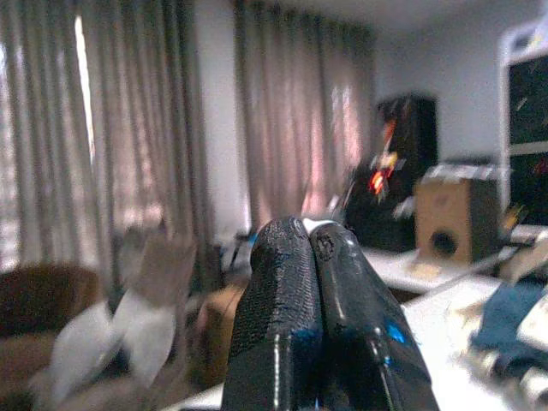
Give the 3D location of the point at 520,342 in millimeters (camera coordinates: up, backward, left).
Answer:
(-229, -587, -410)

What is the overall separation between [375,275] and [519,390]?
0.654 m

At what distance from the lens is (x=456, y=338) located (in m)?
0.717

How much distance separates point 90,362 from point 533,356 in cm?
106.6

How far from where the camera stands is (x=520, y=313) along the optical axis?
64.7 cm

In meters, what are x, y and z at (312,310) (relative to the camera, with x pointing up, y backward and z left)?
(-0.019, -0.063, -0.006)

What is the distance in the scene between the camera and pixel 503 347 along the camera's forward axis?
596 millimetres

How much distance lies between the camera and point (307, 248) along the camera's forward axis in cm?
8.0

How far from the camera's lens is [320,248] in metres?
0.080

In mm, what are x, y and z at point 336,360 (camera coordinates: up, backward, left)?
(-27, -62, -10)

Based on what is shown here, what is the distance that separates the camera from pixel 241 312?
66 millimetres

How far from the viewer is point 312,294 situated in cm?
6.6

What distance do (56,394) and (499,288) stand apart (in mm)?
1149

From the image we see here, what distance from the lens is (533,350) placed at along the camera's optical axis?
0.569 metres

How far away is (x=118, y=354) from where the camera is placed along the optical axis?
1.073 metres
